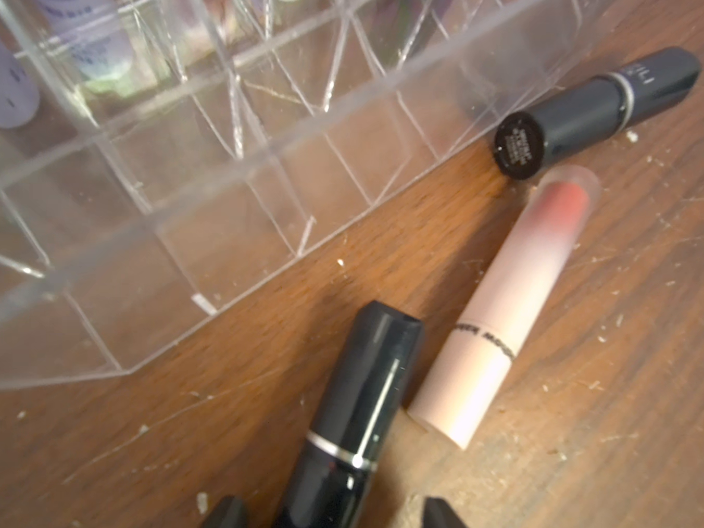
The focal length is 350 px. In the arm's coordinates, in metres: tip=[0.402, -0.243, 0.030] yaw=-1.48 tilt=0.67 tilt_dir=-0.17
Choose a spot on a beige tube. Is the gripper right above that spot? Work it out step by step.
Beige tube: at (497, 318)
Spot straight below the gripper: (330, 504)
Gap right in the picture ≈ 0.050 m
Gap up in the picture ≈ 0.048 m
Picture right, in the arm's axes = (cos(yaw), sin(yaw)) = (cos(-1.48), sin(-1.48)) = (0.091, -0.996)
Picture up, in the arm's axes = (-sin(yaw), cos(yaw)) = (0.996, 0.091)
Move = gap right × picture right + gap up × picture up = 0.050 × (0.091, -0.996) + 0.048 × (0.996, 0.091) = (0.052, -0.045) m
Target = tip + move = (0.402, -0.243) + (0.052, -0.045) = (0.454, -0.288) m
Distance to move = √(0.052² + (-0.045)²) = 0.069 m
Lined up (within 0.02 m)? 0.069 ≥ 0.02, so no
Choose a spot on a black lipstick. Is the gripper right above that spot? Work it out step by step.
Black lipstick: at (545, 132)
Spot straight below the gripper: (330, 504)
Gap right in the picture ≈ 0.071 m
Gap up in the picture ≈ 0.106 m
Picture right, in the arm's axes = (cos(yaw), sin(yaw)) = (cos(-1.48), sin(-1.48)) = (0.091, -0.996)
Picture up, in the arm's axes = (-sin(yaw), cos(yaw)) = (0.996, 0.091)
Move = gap right × picture right + gap up × picture up = 0.071 × (0.091, -0.996) + 0.106 × (0.996, 0.091) = (0.112, -0.061) m
Target = tip + move = (0.402, -0.243) + (0.112, -0.061) = (0.514, -0.304) m
Distance to move = √(0.112² + (-0.061)²) = 0.128 m
Lined up (within 0.02 m)? 0.128 ≥ 0.02, so no
